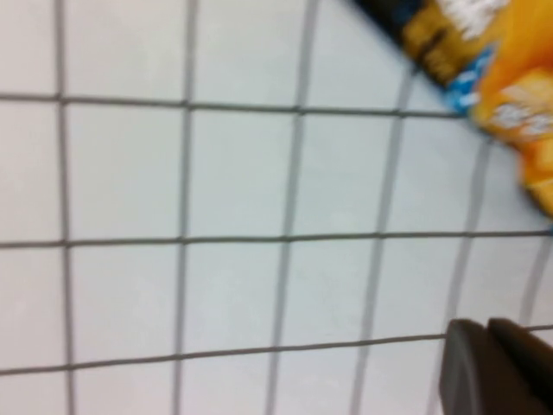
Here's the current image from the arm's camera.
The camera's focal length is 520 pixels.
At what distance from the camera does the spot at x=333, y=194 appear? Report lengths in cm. 20.8
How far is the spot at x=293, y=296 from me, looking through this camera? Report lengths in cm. 21.8
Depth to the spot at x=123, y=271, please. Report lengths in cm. 19.5
